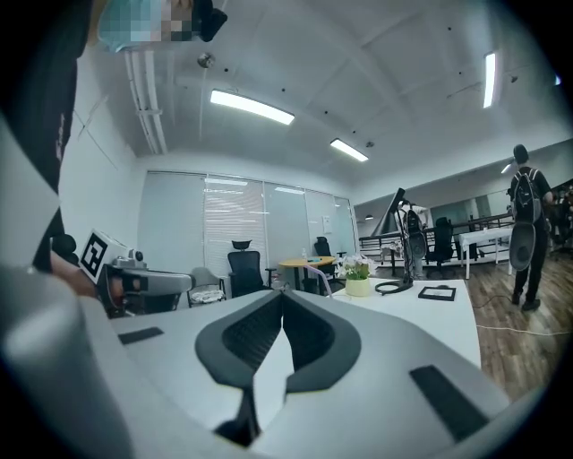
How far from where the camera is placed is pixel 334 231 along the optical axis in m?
3.606

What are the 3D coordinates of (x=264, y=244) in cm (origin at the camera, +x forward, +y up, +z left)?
(258.5, -32.8, 41.9)

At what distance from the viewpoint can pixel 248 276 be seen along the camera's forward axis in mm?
2043

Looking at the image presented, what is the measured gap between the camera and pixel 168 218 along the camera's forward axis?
5.885 feet

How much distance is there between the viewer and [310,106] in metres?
2.268

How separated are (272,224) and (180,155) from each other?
2258 mm

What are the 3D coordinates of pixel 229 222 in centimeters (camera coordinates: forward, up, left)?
(231.2, 8.1, 100.9)

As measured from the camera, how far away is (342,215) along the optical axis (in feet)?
12.850

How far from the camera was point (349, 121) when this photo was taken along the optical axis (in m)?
2.632

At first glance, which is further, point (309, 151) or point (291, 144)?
point (309, 151)

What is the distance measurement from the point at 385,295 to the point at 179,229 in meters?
2.588

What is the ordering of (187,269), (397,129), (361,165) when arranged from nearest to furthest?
1. (187,269)
2. (397,129)
3. (361,165)

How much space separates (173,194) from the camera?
73.54 inches

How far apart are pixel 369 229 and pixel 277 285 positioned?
4741 mm

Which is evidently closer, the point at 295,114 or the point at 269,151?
the point at 295,114

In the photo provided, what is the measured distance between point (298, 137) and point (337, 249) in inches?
121.04

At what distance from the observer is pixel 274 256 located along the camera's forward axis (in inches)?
103.59
